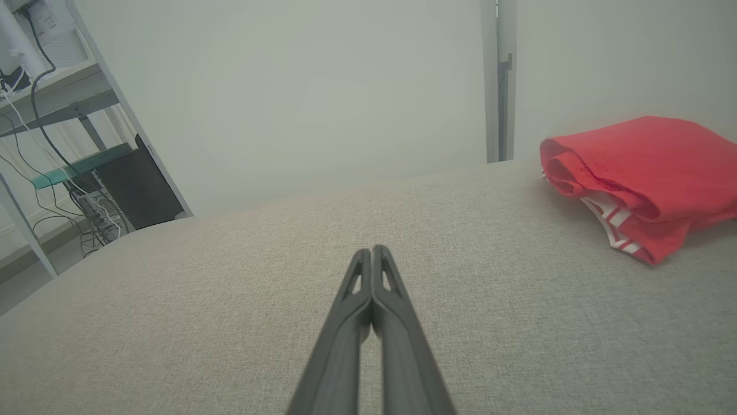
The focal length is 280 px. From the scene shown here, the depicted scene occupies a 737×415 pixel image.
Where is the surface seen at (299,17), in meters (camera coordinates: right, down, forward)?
(-0.153, -0.484, 0.627)

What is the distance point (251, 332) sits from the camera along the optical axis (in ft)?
0.854

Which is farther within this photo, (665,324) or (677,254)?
(677,254)

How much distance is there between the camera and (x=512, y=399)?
165 mm

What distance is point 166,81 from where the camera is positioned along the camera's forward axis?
0.725 m

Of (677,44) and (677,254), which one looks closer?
(677,254)

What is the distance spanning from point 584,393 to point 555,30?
0.722 metres

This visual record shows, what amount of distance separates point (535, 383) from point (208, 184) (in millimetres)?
942

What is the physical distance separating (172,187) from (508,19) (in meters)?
1.012

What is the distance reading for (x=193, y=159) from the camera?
0.828 m

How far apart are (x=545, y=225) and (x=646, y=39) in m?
0.630

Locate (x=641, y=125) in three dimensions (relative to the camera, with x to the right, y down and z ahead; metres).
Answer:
(0.291, -0.113, 0.288)

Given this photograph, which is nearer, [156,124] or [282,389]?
[282,389]

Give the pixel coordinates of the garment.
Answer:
(639, 173)

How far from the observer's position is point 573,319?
0.635ft

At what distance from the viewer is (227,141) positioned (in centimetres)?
78.8

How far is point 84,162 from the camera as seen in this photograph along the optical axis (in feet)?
3.780

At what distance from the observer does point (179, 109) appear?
0.758m
